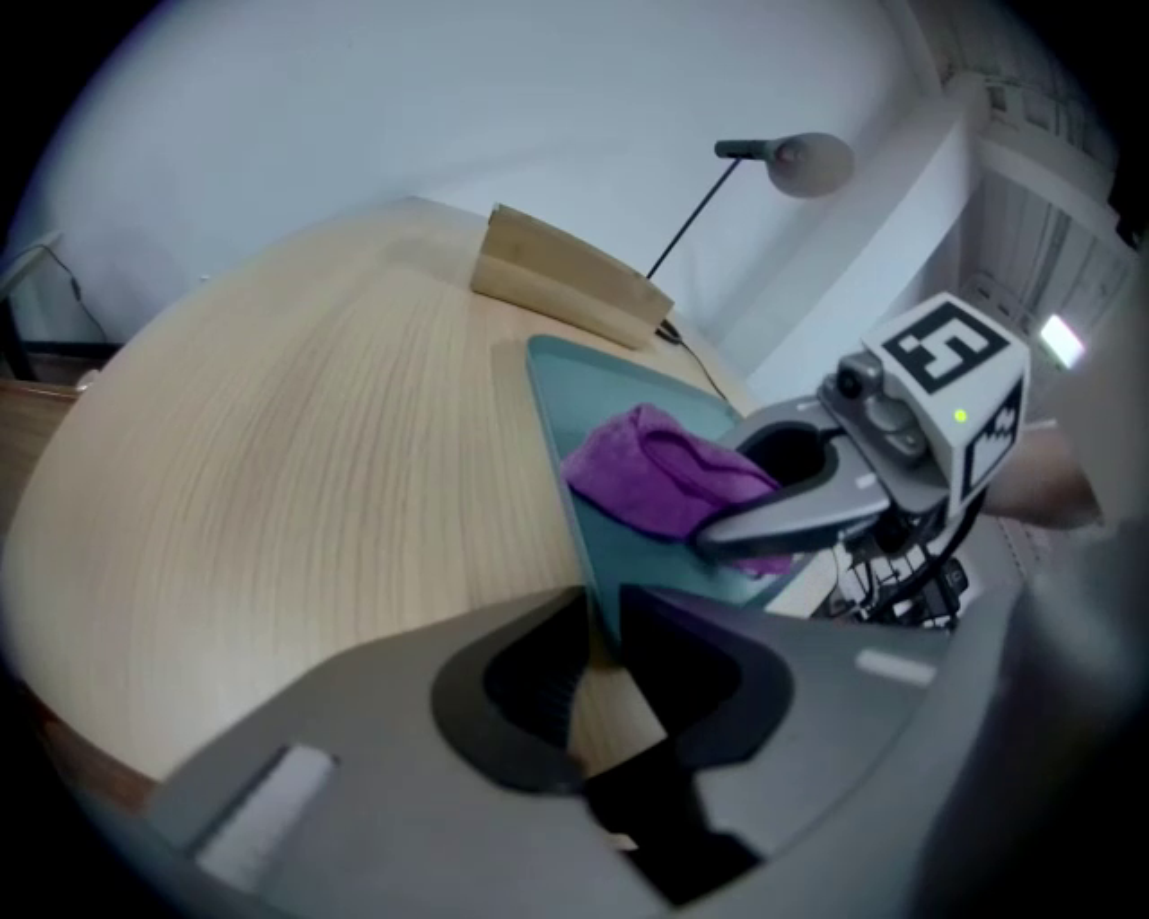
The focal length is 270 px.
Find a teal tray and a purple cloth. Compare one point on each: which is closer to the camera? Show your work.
Teal tray: pixel (584, 388), depth ~ 21.6 cm
Purple cloth: pixel (640, 467), depth ~ 12.3 cm
Depths: 12.3 < 21.6
Closer: purple cloth
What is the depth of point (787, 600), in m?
0.169
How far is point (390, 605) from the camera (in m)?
0.072
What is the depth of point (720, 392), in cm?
44.8
